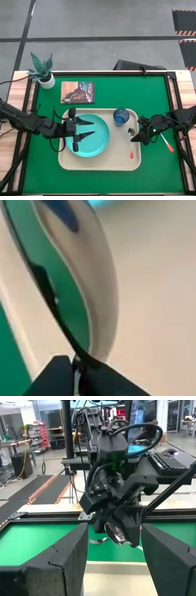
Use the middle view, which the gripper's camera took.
Quick one: the point at [146, 216] or the bowl at pixel [47, 225], which is farther out from the camera?
Answer:
The point at [146, 216]
I want the one farther from the camera, the point at [165, 375] or the point at [62, 308].
Answer:
The point at [165, 375]
Estimate how far from the lens the point at [99, 259] is. Report lengths in meters.
Answer:
About 0.100m
how far away is the point at [59, 255] from the camera in this shot
Report lengths in meters.
Answer:
About 0.091m
please estimate depth for the point at [108, 385]
Report lengths in meters.
Answer:
About 0.086m
